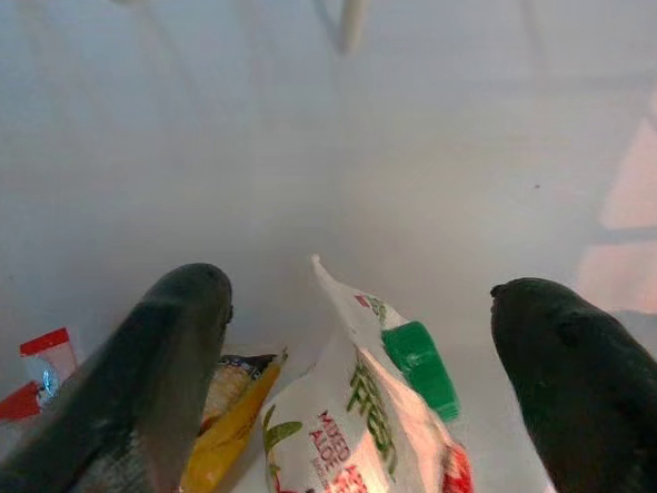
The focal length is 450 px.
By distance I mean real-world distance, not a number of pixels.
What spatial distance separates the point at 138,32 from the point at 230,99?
3.6 centimetres

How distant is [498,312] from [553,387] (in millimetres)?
23

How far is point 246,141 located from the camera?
0.549ft

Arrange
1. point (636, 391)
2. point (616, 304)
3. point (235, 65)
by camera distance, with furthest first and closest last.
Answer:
1. point (616, 304)
2. point (235, 65)
3. point (636, 391)

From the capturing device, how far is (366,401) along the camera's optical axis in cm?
11.7

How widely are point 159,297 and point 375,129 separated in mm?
117

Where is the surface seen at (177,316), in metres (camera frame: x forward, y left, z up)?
(0.073, 0.025, -0.011)

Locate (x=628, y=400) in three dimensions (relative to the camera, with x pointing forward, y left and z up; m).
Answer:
(0.063, -0.042, -0.021)

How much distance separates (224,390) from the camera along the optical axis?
16.2 cm

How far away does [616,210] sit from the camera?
7.67 inches

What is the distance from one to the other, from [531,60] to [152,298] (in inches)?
6.12

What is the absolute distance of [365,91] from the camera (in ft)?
0.54

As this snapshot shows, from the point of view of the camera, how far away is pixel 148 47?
0.501 feet

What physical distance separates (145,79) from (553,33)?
14.4cm

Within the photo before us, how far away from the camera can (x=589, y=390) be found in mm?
68

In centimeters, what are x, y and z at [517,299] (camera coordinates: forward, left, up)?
(9.0, -3.8, -1.1)

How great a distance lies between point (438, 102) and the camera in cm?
16.8

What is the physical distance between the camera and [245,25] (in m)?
0.15

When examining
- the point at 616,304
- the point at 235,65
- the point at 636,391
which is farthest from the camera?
the point at 616,304

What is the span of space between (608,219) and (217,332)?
0.596 ft

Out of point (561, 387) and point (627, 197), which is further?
point (627, 197)

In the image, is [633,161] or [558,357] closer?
[558,357]

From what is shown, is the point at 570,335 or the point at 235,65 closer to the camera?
the point at 570,335
